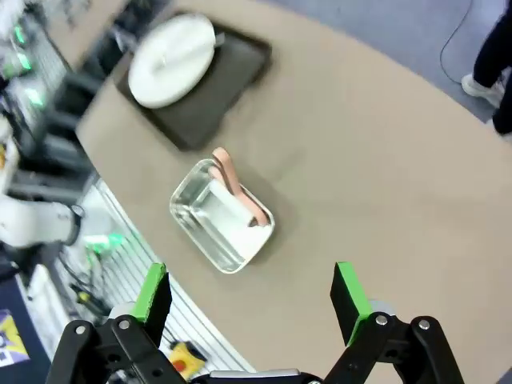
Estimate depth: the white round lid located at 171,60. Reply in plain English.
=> The white round lid located at 171,60 has a depth from the camera of 63.1 centimetres.
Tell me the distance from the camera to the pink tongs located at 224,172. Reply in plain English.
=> The image puts the pink tongs located at 224,172 at a depth of 39.0 centimetres.
